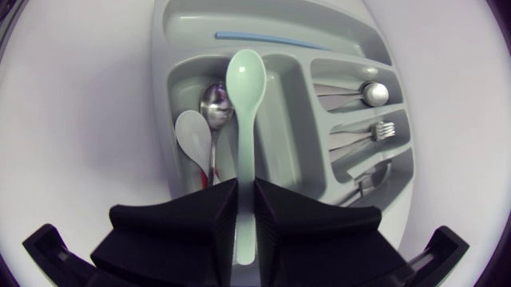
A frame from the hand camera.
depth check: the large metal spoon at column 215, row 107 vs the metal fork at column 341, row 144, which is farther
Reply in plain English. Comparing the large metal spoon at column 215, row 107 with the metal fork at column 341, row 144, the object at greater depth is the metal fork.
